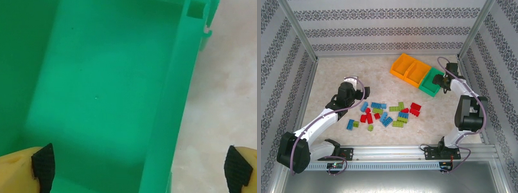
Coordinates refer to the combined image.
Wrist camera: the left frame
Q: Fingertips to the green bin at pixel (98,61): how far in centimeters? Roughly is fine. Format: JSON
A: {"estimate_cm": 10}
